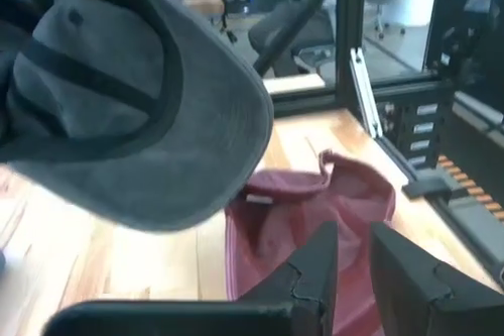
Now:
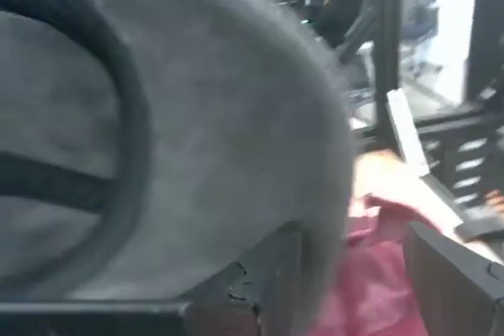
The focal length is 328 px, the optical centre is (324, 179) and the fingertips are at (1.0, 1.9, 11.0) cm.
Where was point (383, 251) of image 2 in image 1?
[337, 203]
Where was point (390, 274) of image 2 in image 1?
[343, 225]
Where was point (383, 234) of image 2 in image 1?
[337, 188]
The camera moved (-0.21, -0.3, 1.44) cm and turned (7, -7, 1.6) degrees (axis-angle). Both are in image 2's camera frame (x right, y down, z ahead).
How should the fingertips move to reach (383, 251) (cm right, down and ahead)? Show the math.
In image 1: (337, 203)
Lens distortion: small
With the camera's turn undone = (337, 203) rotated by (-7, 7, -1.6) degrees = (379, 244)
Parallax in y = 244 - 251 = -7 px, too small to triangulate
Estimated depth ≈ 33.6 cm
Right of the camera = (x - centre x) · depth / focal length = (383 - 324) · 33.6 / 328 = 6.0 cm
Down from the camera = (y - centre y) · depth / focal length = (251 - 179) · 33.6 / 328 = 7.4 cm
From the fingertips = (right, down, depth) - fingertips = (6.0, 7.4, 33.6) - (1.0, 1.9, 11.0) = (5.0, 5.5, 22.6) cm
Would closing now pinch that exact spot? no
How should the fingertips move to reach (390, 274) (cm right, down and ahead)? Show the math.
In image 1: (343, 225)
Lens distortion: small
With the camera's turn undone = (343, 225) rotated by (-7, 7, -1.6) degrees = (387, 267)
Parallax in y = 267 - 274 = -7 px, too small to triangulate
Estimated depth ≈ 31.4 cm
Right of the camera = (x - centre x) · depth / focal length = (390 - 324) · 31.4 / 328 = 6.3 cm
Down from the camera = (y - centre y) · depth / focal length = (274 - 179) · 31.4 / 328 = 9.1 cm
From the fingertips = (right, down, depth) - fingertips = (6.3, 9.1, 31.4) - (1.0, 1.9, 11.0) = (5.3, 7.2, 20.4) cm
Would closing now pinch that exact spot? no
